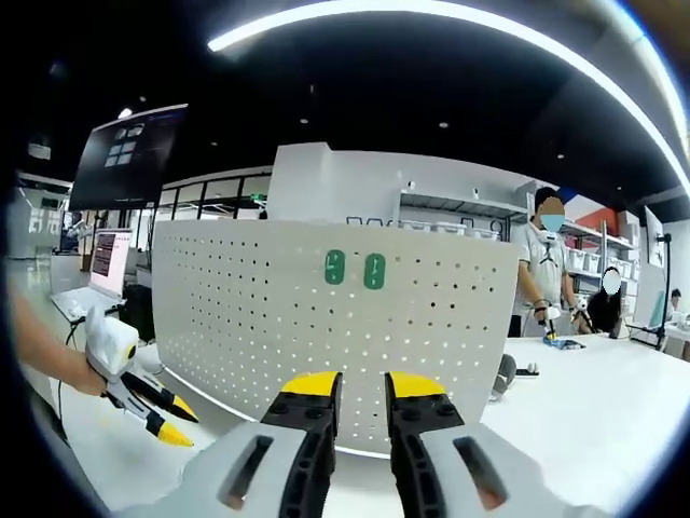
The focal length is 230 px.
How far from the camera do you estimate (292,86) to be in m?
1.74

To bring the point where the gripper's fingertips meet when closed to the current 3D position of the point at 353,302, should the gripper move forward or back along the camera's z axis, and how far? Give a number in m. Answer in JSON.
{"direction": "forward", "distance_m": 0.162}

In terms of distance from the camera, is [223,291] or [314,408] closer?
[314,408]

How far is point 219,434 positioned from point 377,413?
285 mm

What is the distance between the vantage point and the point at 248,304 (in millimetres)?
319

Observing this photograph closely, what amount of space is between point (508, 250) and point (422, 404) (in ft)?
0.85

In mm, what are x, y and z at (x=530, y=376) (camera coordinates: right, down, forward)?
(573, 369, 526)

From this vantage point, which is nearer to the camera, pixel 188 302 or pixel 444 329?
pixel 444 329

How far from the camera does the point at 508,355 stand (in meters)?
0.55

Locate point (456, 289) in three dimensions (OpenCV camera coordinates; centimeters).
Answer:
(12.3, 3.1, 26.6)

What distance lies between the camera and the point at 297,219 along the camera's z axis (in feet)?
9.03

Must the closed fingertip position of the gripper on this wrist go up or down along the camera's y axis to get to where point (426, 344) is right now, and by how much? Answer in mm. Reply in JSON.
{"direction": "down", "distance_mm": 48}

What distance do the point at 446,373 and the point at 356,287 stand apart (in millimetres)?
172

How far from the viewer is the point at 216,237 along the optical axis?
331 millimetres

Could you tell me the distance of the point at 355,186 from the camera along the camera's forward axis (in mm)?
2819

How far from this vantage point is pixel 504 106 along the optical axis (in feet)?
4.95

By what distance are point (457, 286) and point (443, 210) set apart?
261.6 centimetres

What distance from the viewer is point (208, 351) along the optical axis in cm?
34.0

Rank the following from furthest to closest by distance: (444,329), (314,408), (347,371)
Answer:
(347,371), (444,329), (314,408)

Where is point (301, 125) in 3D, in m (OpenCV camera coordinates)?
(-0.717, -1.753, 2.424)

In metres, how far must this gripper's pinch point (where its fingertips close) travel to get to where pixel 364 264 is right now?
0.17

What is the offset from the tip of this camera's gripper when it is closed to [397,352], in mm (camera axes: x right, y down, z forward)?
(40, 59, 152)

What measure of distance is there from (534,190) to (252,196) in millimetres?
4194

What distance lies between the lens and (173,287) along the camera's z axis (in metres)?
0.36

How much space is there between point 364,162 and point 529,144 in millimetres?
2200

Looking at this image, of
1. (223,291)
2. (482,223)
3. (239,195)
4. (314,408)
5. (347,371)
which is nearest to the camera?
(314,408)

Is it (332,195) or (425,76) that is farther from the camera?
(332,195)
